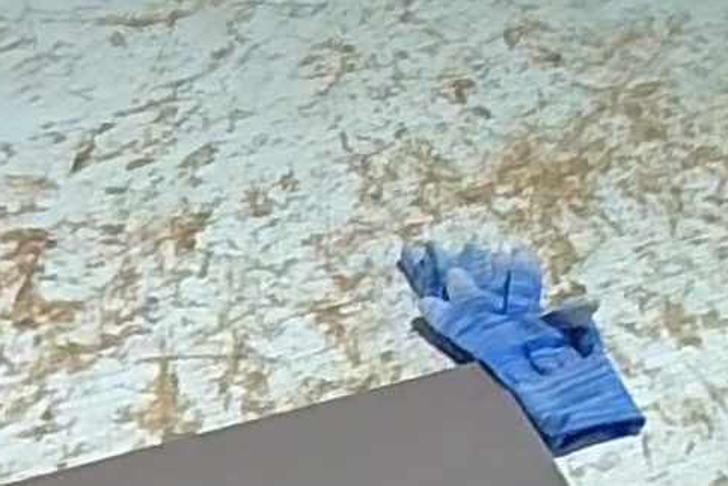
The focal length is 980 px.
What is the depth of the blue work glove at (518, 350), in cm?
69.3
